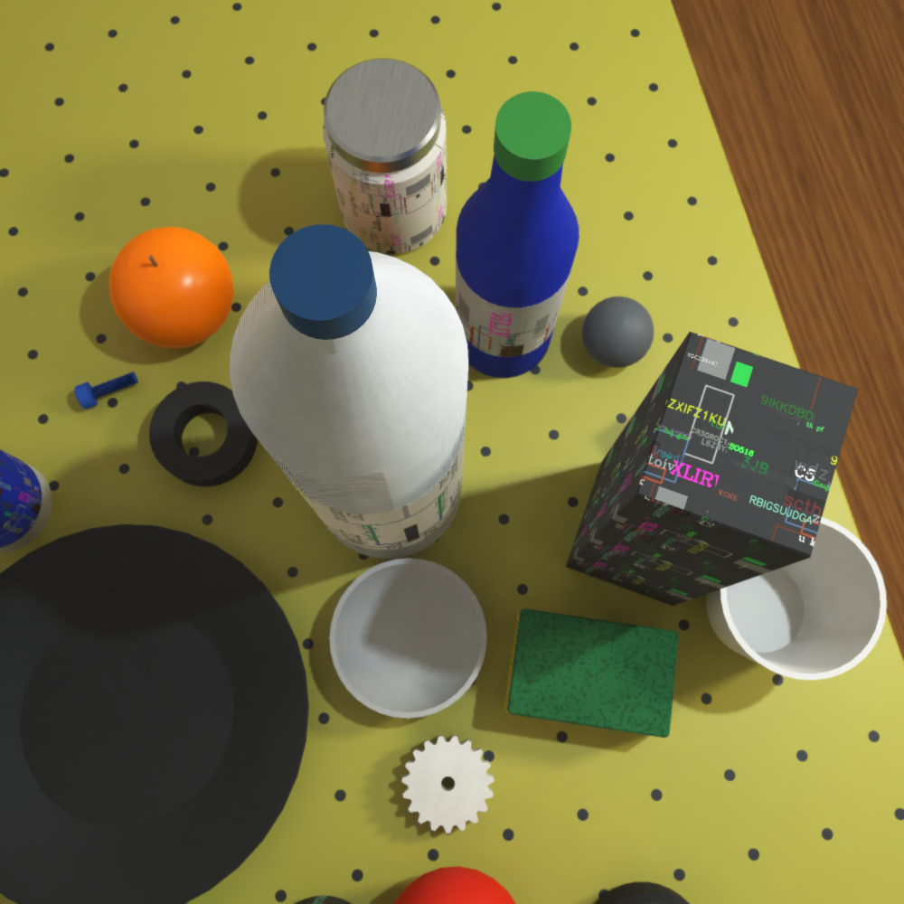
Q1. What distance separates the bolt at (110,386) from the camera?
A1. About 0.586 metres

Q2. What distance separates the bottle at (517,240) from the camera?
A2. About 0.438 metres

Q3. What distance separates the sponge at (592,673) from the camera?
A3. About 0.519 metres

